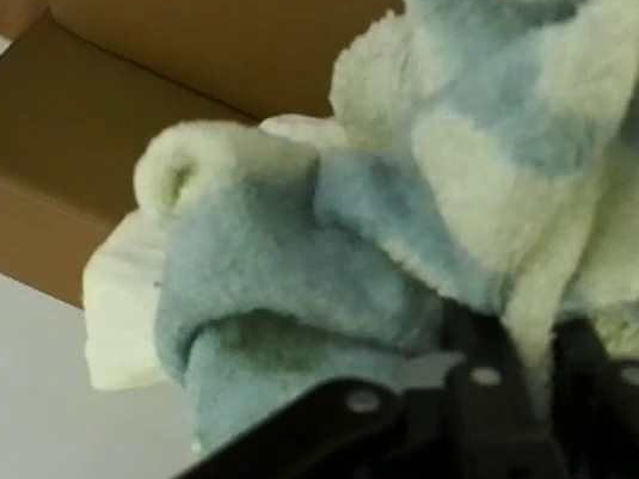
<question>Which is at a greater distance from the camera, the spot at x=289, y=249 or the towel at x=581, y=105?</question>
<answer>The spot at x=289, y=249 sits farther back.</answer>
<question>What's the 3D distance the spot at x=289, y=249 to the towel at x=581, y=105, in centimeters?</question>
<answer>Just about 5.7cm.</answer>
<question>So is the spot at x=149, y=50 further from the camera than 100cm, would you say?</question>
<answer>no</answer>
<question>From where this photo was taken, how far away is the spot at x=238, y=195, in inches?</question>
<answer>Depth: 6.3in.</answer>
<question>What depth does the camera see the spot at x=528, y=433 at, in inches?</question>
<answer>Its depth is about 4.2in.</answer>
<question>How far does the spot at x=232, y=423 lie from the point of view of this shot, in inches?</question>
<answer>Maybe 6.2in.</answer>
